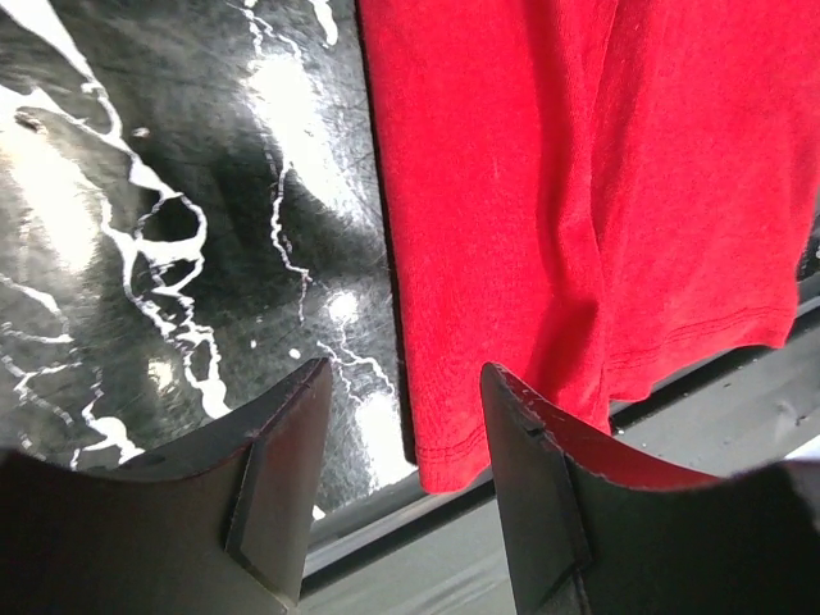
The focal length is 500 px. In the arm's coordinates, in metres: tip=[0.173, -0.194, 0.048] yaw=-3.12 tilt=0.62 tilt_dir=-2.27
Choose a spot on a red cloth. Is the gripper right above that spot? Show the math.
Red cloth: pixel (598, 163)
Spot straight below the gripper: (358, 322)
Gap right in the image ≈ 0.097 m
Gap up in the image ≈ 0.053 m
Image right, in the arm's axes = (cos(yaw), sin(yaw)) = (cos(-3.12), sin(-3.12)) = (-1.000, -0.022)
Image up, in the arm's axes = (-sin(yaw), cos(yaw)) = (0.022, -1.000)
Move = gap right · image right + gap up · image up = 0.097 · (-1.000, -0.022) + 0.053 · (0.022, -1.000) = (-0.096, -0.055) m
New position = tip + move = (0.173, -0.194) + (-0.096, -0.055) = (0.077, -0.249) m
Distance to move = √((-0.096)² + (-0.055)²) = 0.111 m
Lined up (within 0.02 m)? 0.111 ≥ 0.02, so no
